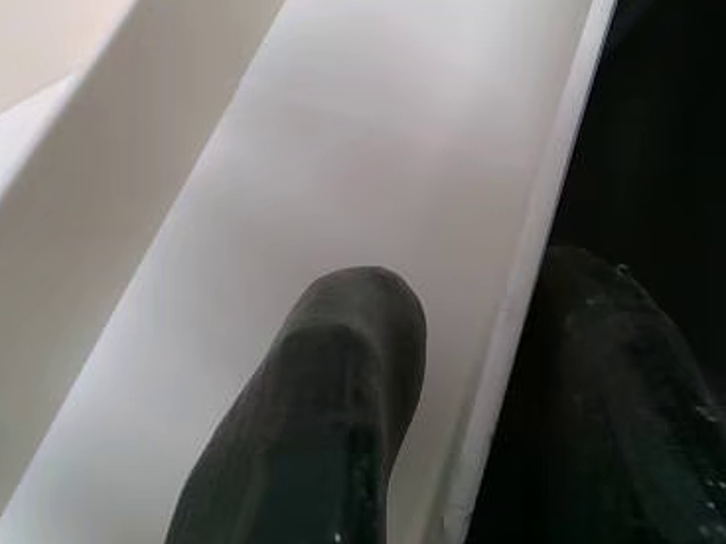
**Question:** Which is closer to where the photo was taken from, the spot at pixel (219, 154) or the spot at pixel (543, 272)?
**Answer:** spot at pixel (543, 272)

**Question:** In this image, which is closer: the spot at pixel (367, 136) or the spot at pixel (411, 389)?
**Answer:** spot at pixel (411, 389)

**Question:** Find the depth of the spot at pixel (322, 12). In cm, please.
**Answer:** 16.6

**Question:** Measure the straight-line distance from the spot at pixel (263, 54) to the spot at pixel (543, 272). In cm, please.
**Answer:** 9.7

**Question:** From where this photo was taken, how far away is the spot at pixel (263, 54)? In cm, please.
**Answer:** 16.1

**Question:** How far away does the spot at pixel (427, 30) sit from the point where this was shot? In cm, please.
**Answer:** 16.2

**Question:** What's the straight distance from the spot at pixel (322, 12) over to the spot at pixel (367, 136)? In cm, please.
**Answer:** 3.5

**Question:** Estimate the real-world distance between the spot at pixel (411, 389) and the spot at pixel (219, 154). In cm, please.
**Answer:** 8.0

